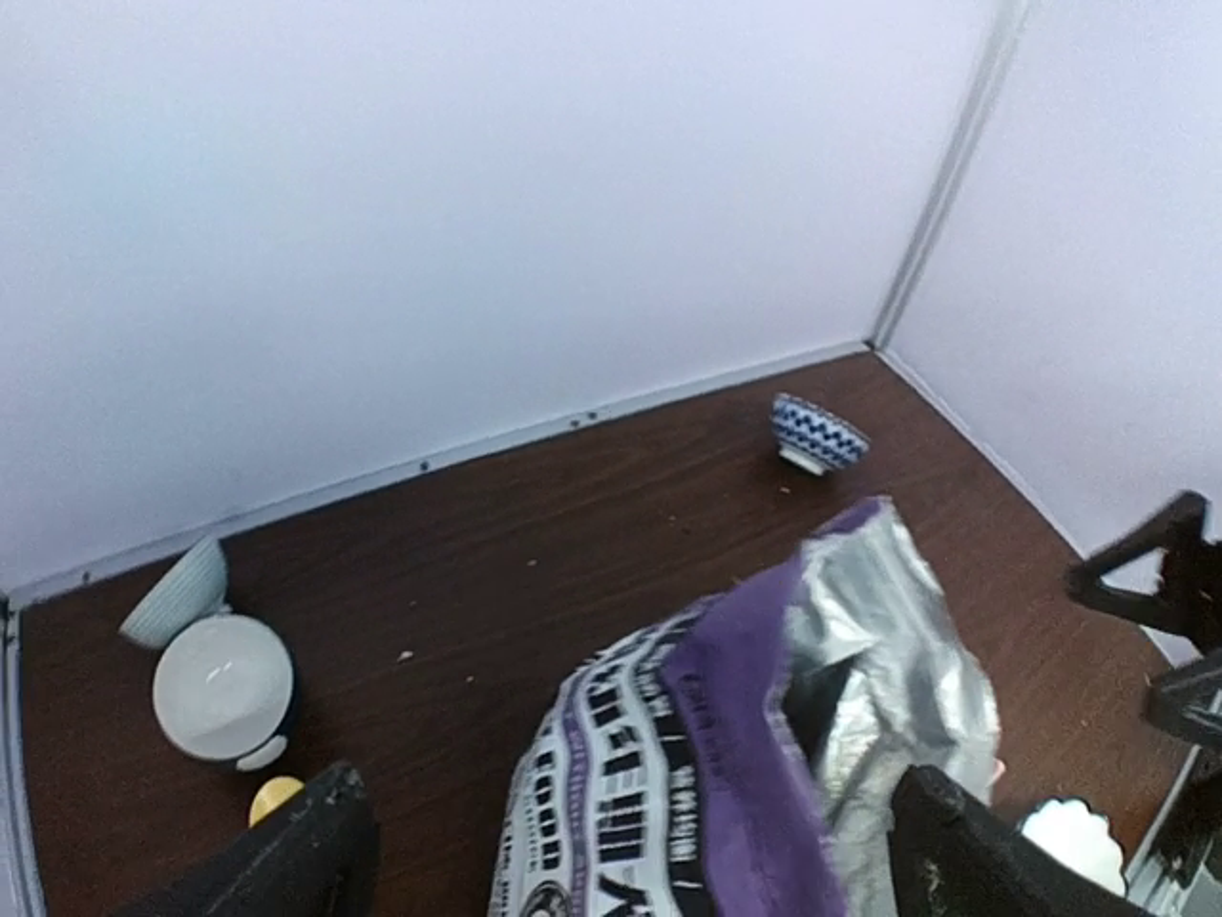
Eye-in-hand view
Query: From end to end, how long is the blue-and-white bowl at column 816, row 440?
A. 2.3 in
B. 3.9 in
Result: B
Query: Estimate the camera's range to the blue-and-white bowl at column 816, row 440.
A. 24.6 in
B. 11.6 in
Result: A
